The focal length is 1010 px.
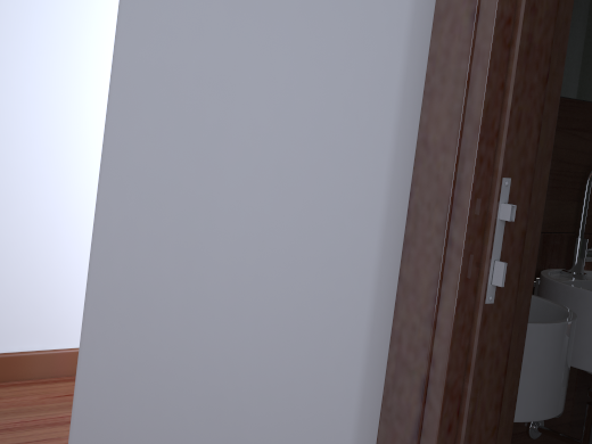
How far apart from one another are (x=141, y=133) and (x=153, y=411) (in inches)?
17.3

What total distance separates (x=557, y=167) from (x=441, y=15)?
4.51ft

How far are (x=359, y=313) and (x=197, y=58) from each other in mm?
491

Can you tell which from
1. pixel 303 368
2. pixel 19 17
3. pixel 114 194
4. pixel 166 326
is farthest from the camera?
pixel 19 17

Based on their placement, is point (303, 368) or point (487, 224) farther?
point (303, 368)

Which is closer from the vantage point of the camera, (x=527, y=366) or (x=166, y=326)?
(x=166, y=326)

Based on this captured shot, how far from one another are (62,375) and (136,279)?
8.21 ft

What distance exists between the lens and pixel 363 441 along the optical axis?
125 cm

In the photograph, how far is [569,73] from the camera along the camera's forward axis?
2368mm

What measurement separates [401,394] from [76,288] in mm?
3001

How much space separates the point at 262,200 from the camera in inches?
55.0

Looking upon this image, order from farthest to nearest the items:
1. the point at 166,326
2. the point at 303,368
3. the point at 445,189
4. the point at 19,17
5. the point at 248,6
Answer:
1. the point at 19,17
2. the point at 166,326
3. the point at 248,6
4. the point at 303,368
5. the point at 445,189

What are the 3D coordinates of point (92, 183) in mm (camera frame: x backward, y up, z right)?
(-3943, 150, -803)

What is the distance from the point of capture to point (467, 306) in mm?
1106

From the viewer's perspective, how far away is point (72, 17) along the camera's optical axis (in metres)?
3.75

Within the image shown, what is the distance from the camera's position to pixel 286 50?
1365 mm

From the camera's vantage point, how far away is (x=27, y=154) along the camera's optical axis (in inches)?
147

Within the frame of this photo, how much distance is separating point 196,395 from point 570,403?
1402 mm

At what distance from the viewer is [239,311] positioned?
1.43 meters

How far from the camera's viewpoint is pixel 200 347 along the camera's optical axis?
149cm

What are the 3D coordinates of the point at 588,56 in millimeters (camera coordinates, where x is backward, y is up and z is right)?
(-2406, 390, 683)

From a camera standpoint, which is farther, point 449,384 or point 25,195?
point 25,195

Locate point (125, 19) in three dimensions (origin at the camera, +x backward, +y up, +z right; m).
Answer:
(-1.66, 0.34, -0.28)
